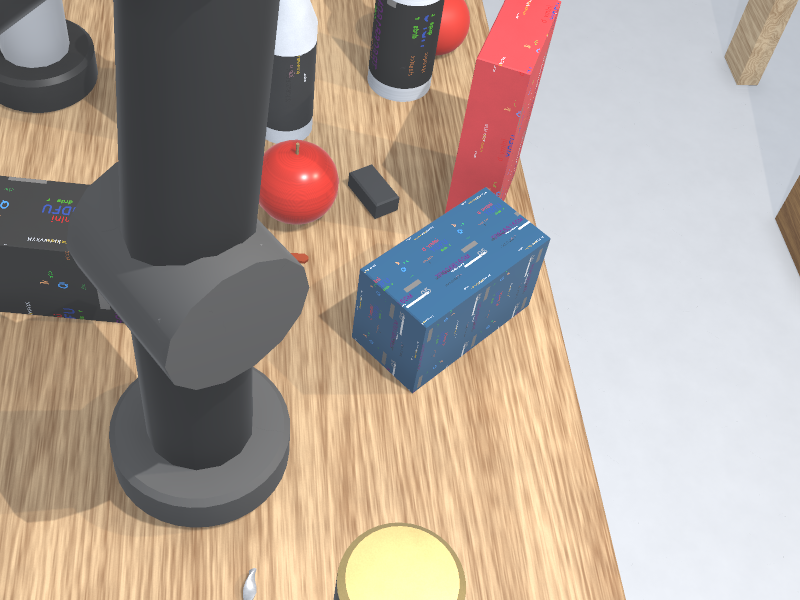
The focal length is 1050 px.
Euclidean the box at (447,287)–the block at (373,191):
0.164m
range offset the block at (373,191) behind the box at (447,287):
0.134m
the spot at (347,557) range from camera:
0.534m
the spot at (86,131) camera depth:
0.871m
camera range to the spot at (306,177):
0.787m
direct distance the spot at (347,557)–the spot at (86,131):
0.492m
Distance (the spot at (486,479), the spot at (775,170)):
1.825m
